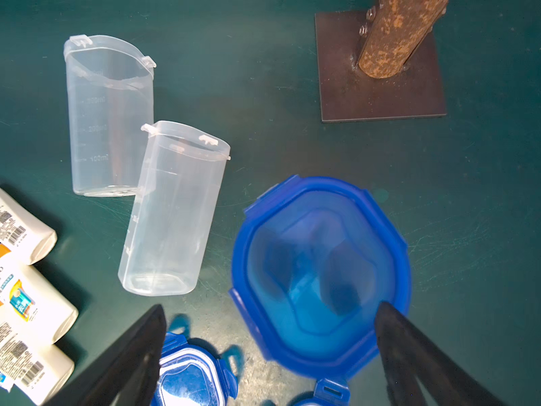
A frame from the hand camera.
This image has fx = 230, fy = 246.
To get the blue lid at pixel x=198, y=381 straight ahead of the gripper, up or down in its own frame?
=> down
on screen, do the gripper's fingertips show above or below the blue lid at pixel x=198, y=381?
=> above
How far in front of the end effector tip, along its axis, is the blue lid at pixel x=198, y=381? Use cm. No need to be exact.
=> 6
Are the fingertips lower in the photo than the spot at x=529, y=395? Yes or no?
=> no
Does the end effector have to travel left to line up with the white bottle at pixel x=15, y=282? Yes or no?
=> yes
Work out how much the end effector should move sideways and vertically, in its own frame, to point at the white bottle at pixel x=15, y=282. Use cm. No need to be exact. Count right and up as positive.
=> [-27, -10]
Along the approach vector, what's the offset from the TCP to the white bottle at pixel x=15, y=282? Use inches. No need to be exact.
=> 4
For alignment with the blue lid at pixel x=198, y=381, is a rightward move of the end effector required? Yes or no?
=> no
